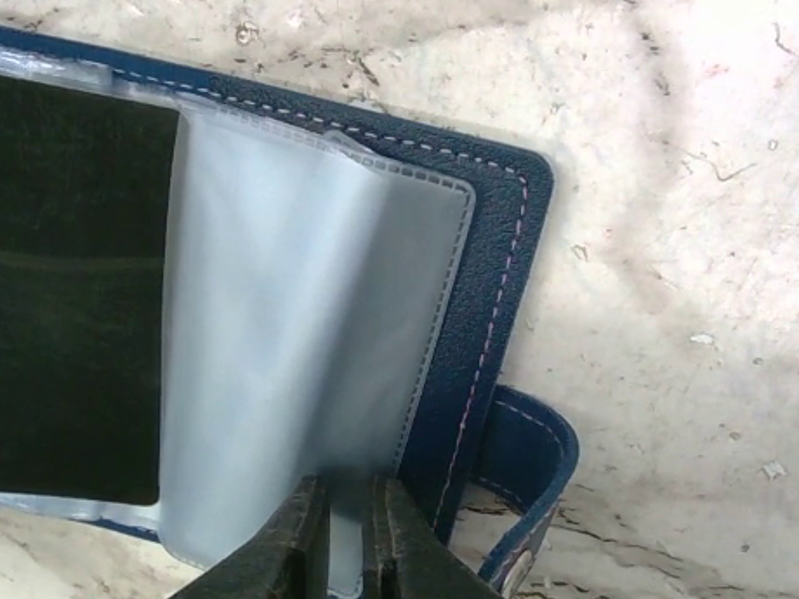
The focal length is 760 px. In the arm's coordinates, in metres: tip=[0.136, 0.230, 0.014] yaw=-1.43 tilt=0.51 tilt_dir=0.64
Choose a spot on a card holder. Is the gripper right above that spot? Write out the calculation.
Card holder: at (334, 334)
Going straight down, the gripper lands at: (358, 478)
Offset right in the picture ≈ -0.001 m
Offset up in the picture ≈ 0.034 m
Picture right, in the arm's axes = (cos(yaw), sin(yaw)) = (cos(-1.43), sin(-1.43)) = (0.140, -0.990)
Picture up, in the arm's axes = (-sin(yaw), cos(yaw)) = (0.990, 0.140)
Move = offset right * picture right + offset up * picture up = -0.001 * (0.140, -0.990) + 0.034 * (0.990, 0.140) = (0.034, 0.006) m
New position = tip + move = (0.136, 0.230) + (0.034, 0.006) = (0.170, 0.236) m
Distance to move = sqrt(0.034^2 + 0.006^2) = 0.035 m
Lined up (within 0.02 m)? 0.035 >= 0.02, so no
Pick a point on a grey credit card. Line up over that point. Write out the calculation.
Grey credit card: at (13, 169)
Going straight down, the gripper lands at: (358, 478)
Offset right in the picture ≈ -0.055 m
Offset up in the picture ≈ 0.061 m
Picture right, in the arm's axes = (cos(yaw), sin(yaw)) = (cos(-1.43), sin(-1.43)) = (0.140, -0.990)
Picture up, in the arm's axes = (-sin(yaw), cos(yaw)) = (0.990, 0.140)
Move = offset right * picture right + offset up * picture up = -0.055 * (0.140, -0.990) + 0.061 * (0.990, 0.140) = (0.053, 0.063) m
New position = tip + move = (0.136, 0.230) + (0.053, 0.063) = (0.189, 0.293) m
Distance to move = sqrt(0.053^2 + 0.063^2) = 0.082 m
Lined up already (within 0.02 m)? 0.082 >= 0.02, so no
